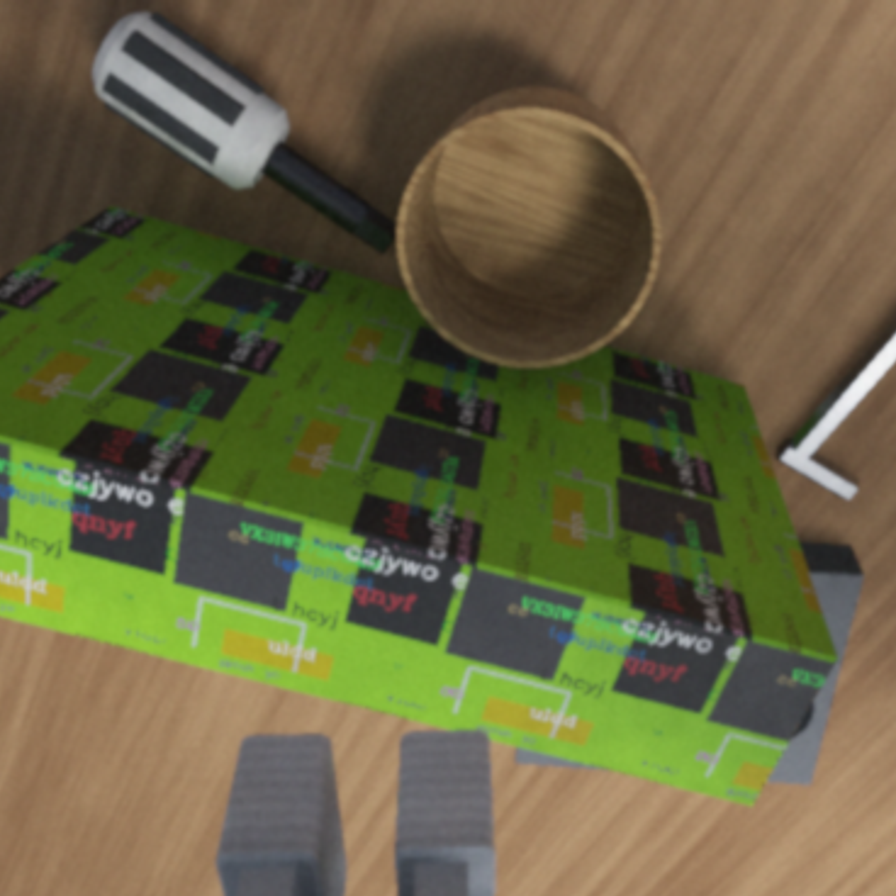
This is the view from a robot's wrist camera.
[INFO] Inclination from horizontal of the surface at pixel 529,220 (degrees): 0°
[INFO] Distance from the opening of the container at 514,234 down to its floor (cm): 4.3 cm
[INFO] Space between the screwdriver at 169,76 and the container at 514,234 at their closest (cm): 0.6 cm
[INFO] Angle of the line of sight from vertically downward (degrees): 29°
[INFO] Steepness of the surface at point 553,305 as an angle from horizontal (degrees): 85°
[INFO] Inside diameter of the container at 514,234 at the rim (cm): 5.9 cm
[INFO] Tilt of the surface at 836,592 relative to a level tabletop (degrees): 0°
